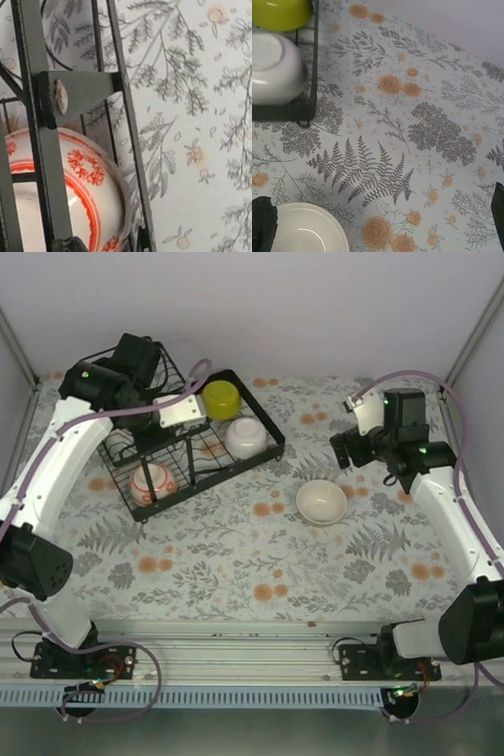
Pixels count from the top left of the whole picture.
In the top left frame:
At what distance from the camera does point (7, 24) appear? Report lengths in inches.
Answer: roughly 13.4 inches
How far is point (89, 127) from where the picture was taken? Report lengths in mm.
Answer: roughly 348 millimetres
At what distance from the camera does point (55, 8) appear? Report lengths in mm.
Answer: roughly 338 millimetres
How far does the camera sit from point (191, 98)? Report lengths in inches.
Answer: roughly 13.5 inches
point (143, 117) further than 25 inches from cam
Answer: no
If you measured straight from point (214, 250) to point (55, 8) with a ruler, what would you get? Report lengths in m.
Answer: roughly 0.204 metres
